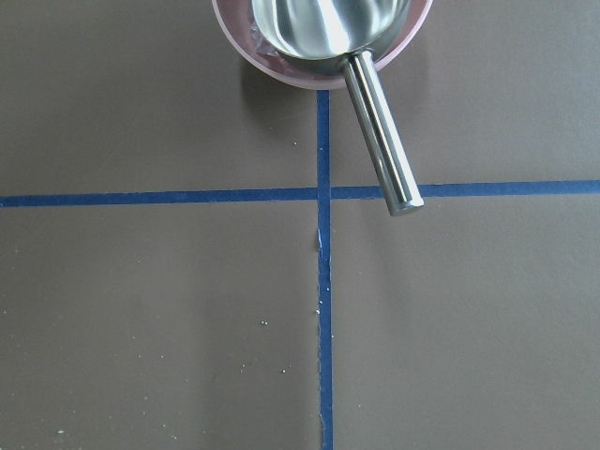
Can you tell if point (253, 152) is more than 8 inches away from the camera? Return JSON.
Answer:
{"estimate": true}
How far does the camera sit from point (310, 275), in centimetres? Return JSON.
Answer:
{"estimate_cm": 35.0}
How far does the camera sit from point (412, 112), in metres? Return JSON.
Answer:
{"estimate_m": 0.342}
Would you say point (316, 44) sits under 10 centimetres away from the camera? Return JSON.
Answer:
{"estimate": false}
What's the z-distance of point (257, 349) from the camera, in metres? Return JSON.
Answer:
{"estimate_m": 0.355}
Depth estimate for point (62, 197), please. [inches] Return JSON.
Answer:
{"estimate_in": 14.9}
